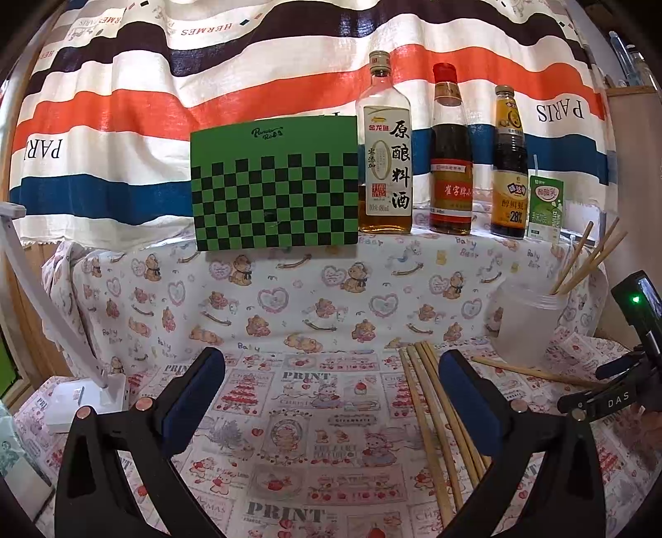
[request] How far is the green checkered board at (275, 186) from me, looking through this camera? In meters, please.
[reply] 0.231 m
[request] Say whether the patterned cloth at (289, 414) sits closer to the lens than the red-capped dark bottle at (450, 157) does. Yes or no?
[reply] yes
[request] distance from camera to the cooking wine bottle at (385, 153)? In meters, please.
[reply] 0.272 m
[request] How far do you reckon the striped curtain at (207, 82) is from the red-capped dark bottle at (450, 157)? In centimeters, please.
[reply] 34.2 cm
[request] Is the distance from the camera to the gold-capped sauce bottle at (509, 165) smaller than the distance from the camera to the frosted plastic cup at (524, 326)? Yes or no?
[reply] no
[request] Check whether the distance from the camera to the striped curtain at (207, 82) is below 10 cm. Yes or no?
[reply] no
